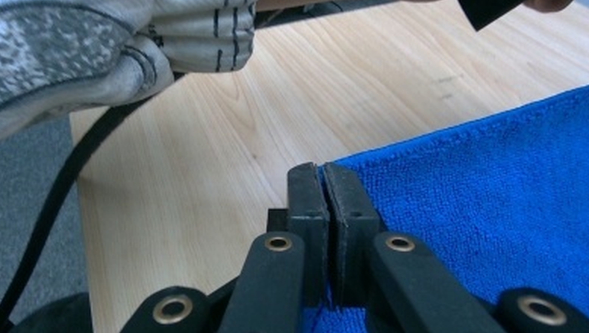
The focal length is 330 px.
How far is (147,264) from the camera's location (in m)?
0.186

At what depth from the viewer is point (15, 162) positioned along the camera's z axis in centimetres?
100.1

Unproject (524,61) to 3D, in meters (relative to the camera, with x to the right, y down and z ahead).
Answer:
(0.236, -0.108, 0.338)

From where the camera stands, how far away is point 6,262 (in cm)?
80.6

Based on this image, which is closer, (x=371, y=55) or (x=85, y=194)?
(x=85, y=194)

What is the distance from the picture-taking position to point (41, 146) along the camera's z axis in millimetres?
1052

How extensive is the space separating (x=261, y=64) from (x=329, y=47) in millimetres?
75

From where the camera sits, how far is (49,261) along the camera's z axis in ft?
2.672

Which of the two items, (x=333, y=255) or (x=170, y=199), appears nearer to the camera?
(x=333, y=255)

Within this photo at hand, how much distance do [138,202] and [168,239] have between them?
0.121ft

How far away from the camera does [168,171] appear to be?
0.748 ft

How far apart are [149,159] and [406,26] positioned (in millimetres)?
310

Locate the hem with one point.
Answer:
(411, 141)

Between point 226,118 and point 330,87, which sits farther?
point 330,87

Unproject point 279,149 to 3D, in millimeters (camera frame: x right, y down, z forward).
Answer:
(-11, -13, 246)

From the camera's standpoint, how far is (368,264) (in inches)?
2.92

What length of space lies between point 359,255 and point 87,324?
0.863 ft

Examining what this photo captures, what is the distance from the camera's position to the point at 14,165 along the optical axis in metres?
0.992
